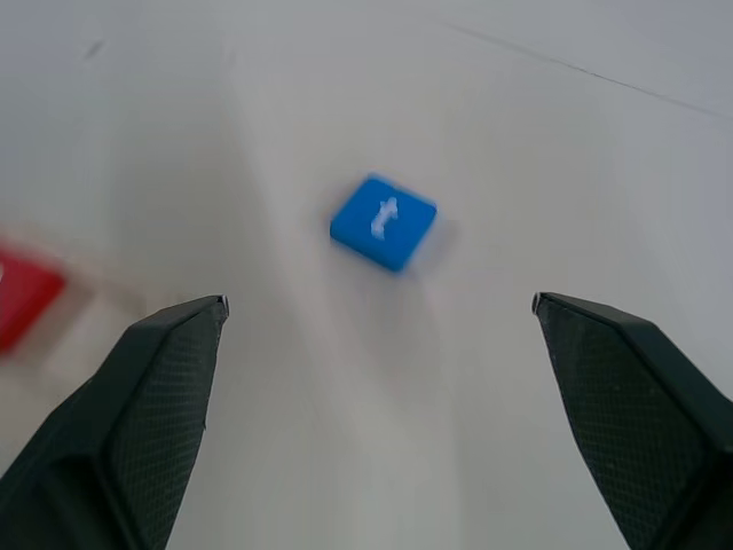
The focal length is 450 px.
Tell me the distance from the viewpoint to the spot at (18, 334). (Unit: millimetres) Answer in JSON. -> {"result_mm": 162}
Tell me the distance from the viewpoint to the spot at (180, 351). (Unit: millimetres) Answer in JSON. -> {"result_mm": 76}
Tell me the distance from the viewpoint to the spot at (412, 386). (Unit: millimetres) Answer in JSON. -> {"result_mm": 162}
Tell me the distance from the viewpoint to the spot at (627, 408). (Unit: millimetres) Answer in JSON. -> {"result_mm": 70}
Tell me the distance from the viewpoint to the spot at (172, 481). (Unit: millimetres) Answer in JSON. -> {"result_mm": 73}
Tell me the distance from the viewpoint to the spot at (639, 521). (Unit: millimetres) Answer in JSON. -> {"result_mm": 67}
